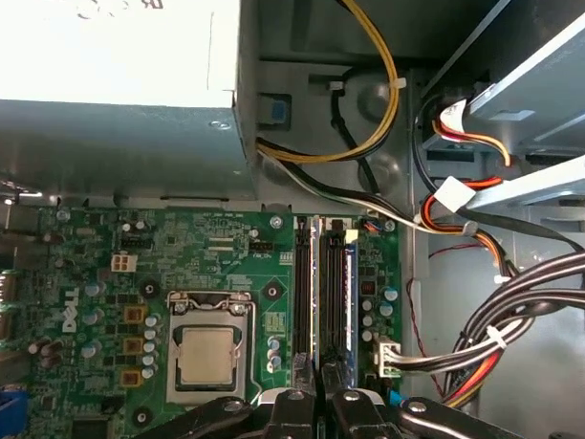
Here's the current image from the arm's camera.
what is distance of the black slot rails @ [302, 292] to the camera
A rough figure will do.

Approx. 23 cm.

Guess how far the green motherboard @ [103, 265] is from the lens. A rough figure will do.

Approx. 23 cm.

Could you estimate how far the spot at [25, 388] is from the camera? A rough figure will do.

Approx. 22 cm.

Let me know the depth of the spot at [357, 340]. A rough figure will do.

Approx. 23 cm.

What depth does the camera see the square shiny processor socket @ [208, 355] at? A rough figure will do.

Approx. 22 cm.

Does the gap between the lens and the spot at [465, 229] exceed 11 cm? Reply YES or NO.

YES.

